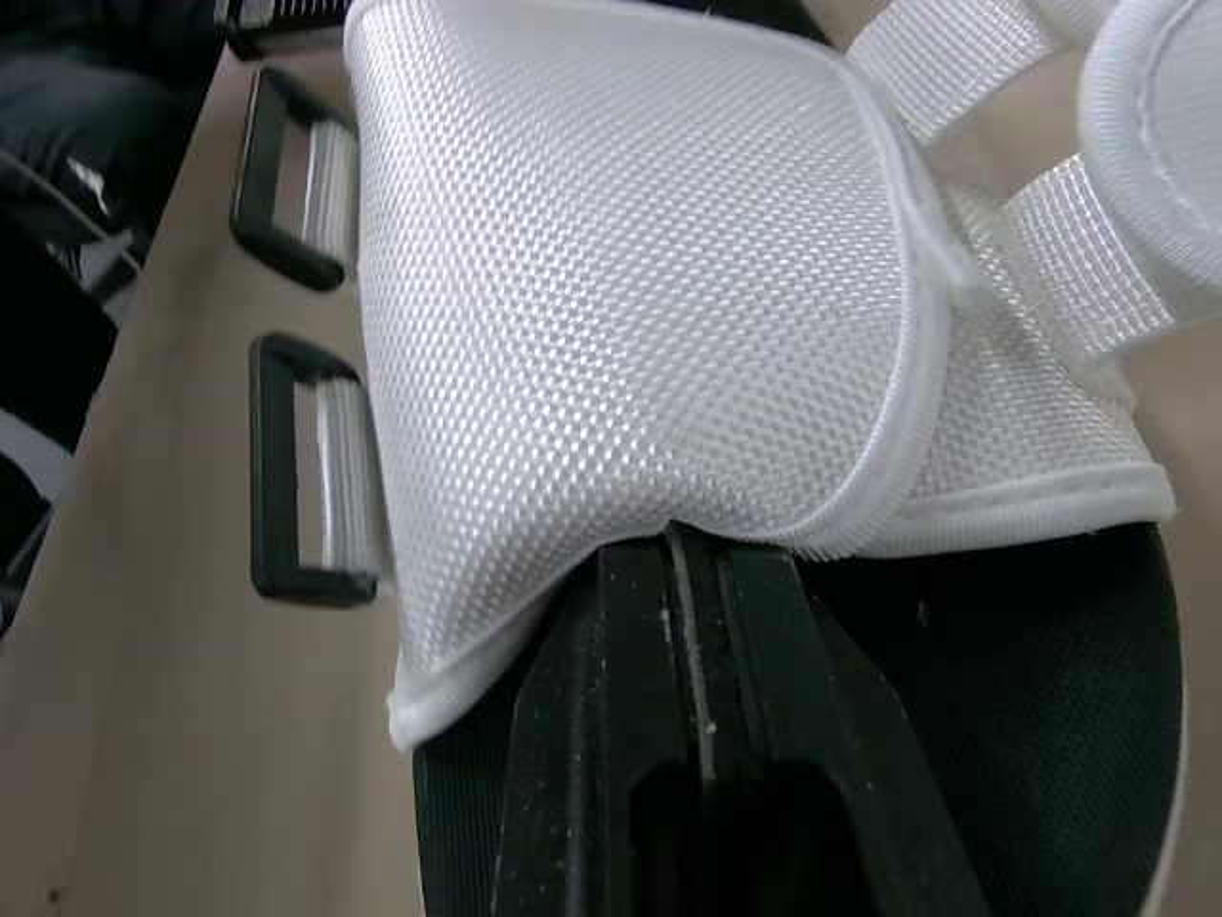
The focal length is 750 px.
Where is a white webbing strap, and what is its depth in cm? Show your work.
Location: (1075, 268)
Edge pixels: (1029, 186), (1126, 351)
Size in pixels = √((1126 - 1029)² + (351 - 186)²) = 191 px
Actual size ≈ 2.6 cm
Distance = focal length · actual size / size in pixels = 750 · 2.6 / 191 = 10.2 cm
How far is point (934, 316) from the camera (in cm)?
9.2
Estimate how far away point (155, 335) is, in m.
0.211
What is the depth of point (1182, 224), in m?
0.087
